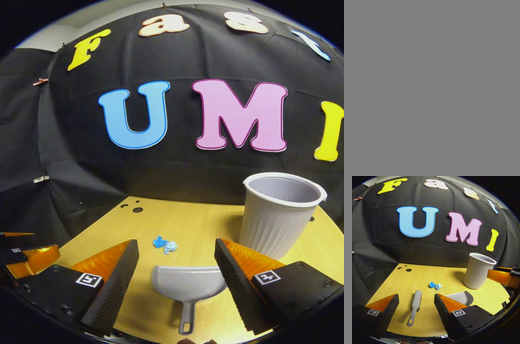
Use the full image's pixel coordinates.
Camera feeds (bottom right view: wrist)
The depth of the tabletop at (454, 276) is 0.661 meters.
The small grey broom at (415, 306) lies at a distance from the tabletop at (454, 276) of about 0.484 meters.
The z-distance from the camera to the small grey broom at (415, 306) is 0.254 meters.
Measured in 3D, the distance from pixel (455, 283) to pixel (441, 304) is 0.495 meters.
Compared with pixel (468, 298), pixel (436, 225) is farther from the lens by 0.137 meters.
